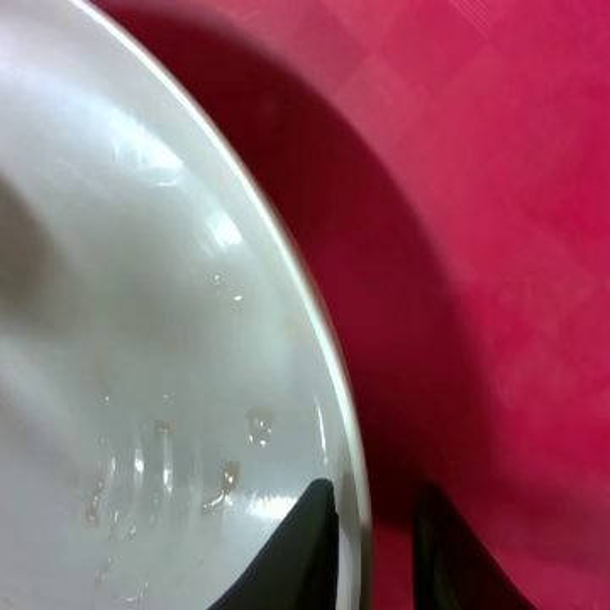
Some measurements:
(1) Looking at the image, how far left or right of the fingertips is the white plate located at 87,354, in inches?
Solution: Something like 2.2 inches left.
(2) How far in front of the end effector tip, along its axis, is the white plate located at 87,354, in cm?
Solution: Around 2.2 centimetres forward.
